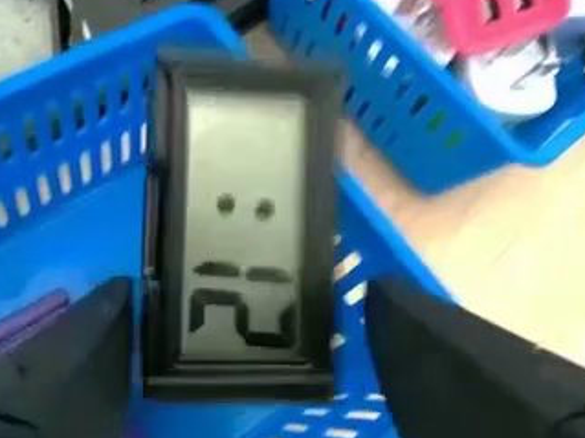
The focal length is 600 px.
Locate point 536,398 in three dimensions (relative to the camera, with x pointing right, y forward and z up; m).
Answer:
(0.025, 0.068, -0.019)

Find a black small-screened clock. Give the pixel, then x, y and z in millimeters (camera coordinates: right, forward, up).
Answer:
(235, 250), at (-9, 97, -5)

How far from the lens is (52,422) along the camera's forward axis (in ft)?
0.20

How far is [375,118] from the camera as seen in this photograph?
0.21m

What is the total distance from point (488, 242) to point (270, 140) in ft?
0.50

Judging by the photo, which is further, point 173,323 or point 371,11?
point 371,11

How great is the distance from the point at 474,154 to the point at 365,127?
0.143 ft

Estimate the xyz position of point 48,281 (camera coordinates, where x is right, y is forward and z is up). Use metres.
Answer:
(-0.073, 0.169, -0.019)

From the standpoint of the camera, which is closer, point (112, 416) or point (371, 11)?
point (112, 416)

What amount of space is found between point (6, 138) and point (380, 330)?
102 mm

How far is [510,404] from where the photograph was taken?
0.07m

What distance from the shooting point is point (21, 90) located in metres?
0.13

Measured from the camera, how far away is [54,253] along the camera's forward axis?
17.2cm

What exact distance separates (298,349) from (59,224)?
106 millimetres

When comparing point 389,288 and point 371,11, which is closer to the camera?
point 389,288

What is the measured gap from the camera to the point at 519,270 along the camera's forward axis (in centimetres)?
22.9

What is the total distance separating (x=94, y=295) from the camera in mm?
91

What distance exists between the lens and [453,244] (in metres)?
0.22
